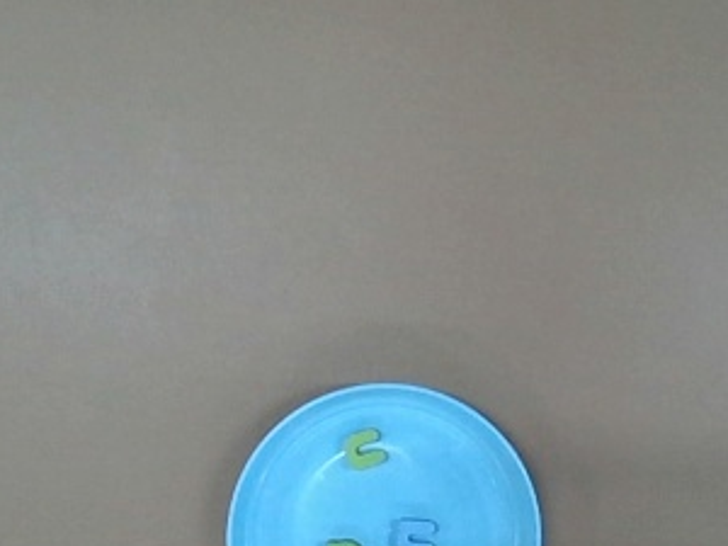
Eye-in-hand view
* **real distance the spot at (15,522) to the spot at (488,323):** 33.5 centimetres
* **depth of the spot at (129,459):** 60.9 centimetres
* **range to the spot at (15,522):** 60.6 centimetres
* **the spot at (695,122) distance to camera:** 62.8 centimetres
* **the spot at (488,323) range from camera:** 61.7 centimetres
